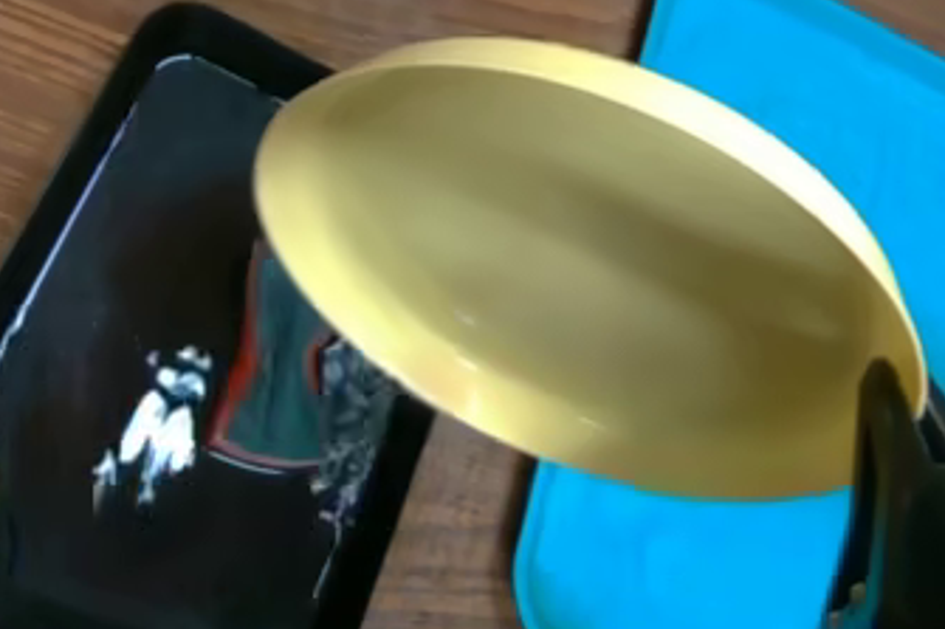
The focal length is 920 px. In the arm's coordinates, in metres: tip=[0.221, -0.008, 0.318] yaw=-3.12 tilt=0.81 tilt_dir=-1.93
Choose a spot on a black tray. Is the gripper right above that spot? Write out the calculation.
Black tray: at (187, 590)
Spot straight below the gripper: (173, 463)
Gap right in the image ≈ 0.010 m
Gap up in the image ≈ -0.051 m
Image right, in the arm's axes = (cos(yaw), sin(yaw)) = (cos(-3.12), sin(-3.12)) = (-1.000, -0.022)
Image up, in the arm's axes = (-sin(yaw), cos(yaw)) = (0.022, -1.000)
Move = gap right * image right + gap up * image up = 0.010 * (-1.000, -0.022) + (-0.051) * (0.022, -1.000) = (-0.011, 0.051) m
Target = tip + move = (0.221, -0.008) + (-0.011, 0.051) = (0.210, 0.043) m
Distance to move = sqrt((-0.011)^2 + 0.051^2) = 0.052 m
Lined up (within 0.02 m)? 0.052 >= 0.02, so no
